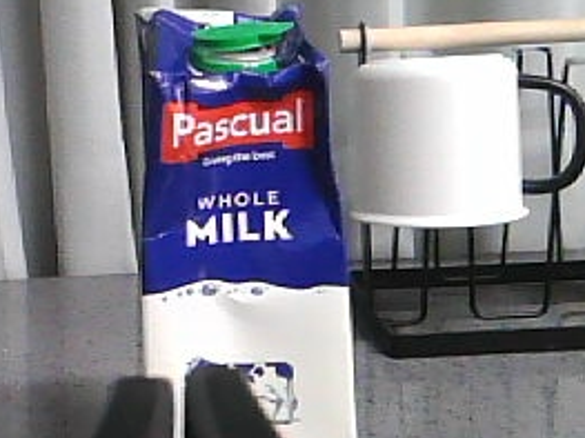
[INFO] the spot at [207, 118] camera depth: 354 mm
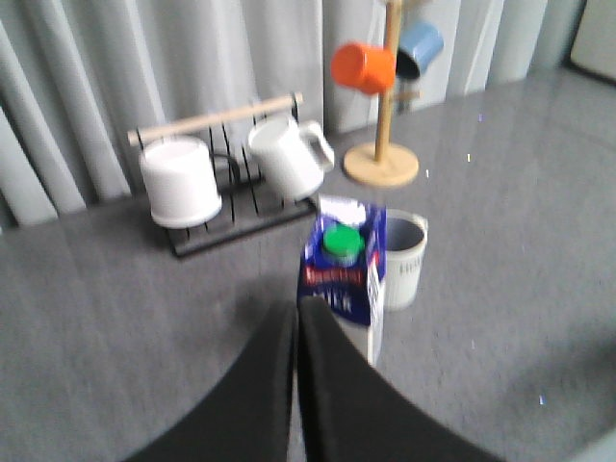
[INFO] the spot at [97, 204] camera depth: 775 mm
